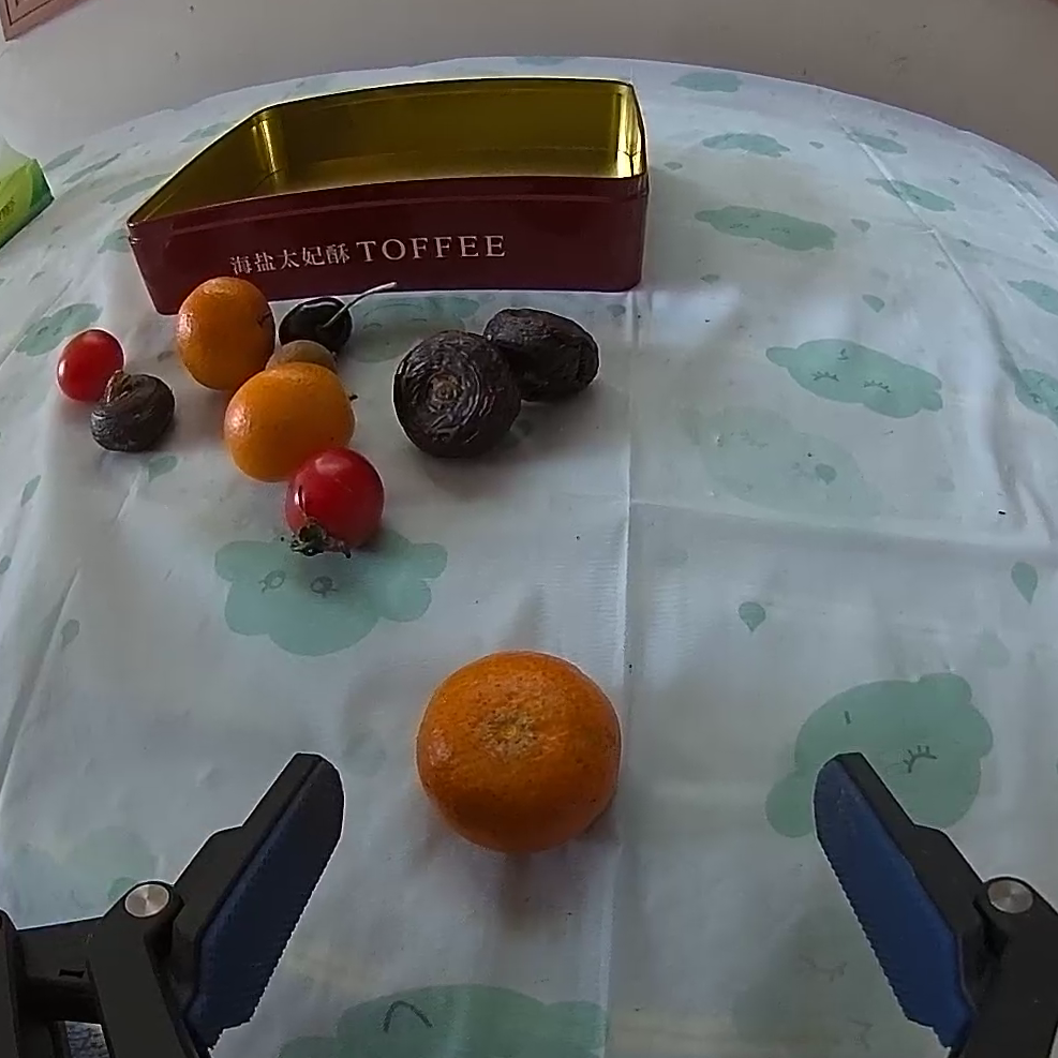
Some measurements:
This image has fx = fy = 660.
Compared to 9.4 centimetres, is the orange at 516,735 wider?
=> no
Which sits in front relative to the camera, the orange at 516,735 or the dark wrinkled fruit at 456,392?
=> the orange
